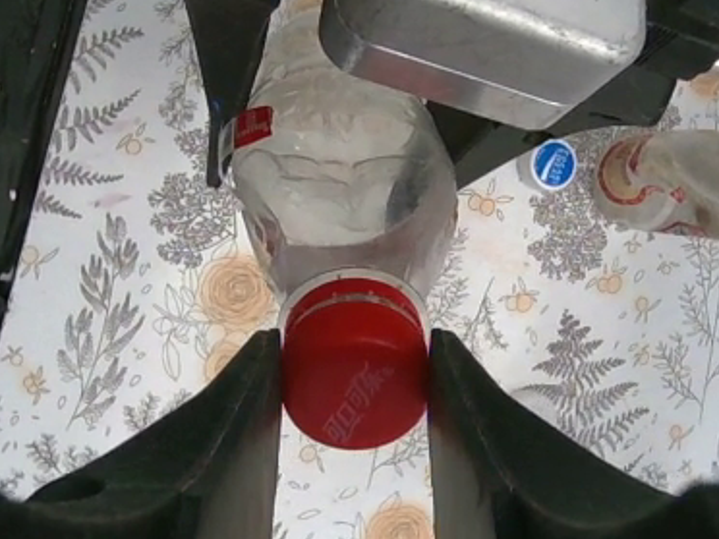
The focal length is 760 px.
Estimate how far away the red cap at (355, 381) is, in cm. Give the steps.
Actual span ~ 3.4 cm
Edge pixels: (355, 279), (355, 449)
Span in pixels = 449 - 279 = 170 px
Depth = focal length * actual span / span in pixels = 760 * 3.4 / 170 = 15.2 cm
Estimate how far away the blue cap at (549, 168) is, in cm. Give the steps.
Actual span ~ 2.8 cm
Edge pixels: (537, 181), (571, 147)
Span in pixels = sqrt((571 - 537)**2 + (181 - 147)**2) = 48 px
Depth = focal length * actual span / span in pixels = 760 * 2.8 / 48 = 44.3 cm
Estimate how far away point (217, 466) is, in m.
0.08
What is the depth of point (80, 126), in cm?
37.1
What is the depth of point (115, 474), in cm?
7.9
